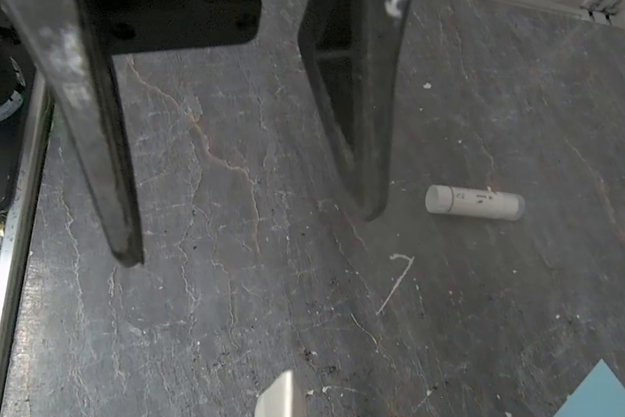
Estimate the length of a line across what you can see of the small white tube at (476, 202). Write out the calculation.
True size ≈ 10.3 cm
Opposite edges: (425, 198), (524, 207)
Size in pixels = √((524 − 425)² + (207 − 198)²) = 99 px
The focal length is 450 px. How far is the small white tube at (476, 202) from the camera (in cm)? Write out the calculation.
Depth = focal length × true size ÷ size in pixels = 450 × 10.3 ÷ 99 = 46.8 cm
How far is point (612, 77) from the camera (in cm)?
58.6
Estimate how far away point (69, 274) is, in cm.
35.3
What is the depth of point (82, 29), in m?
0.095
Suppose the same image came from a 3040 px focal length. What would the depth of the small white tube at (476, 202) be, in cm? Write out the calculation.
Depth = focal length × true size ÷ size in pixels = 3040 × 10.3 ÷ 99 = 316.3 cm
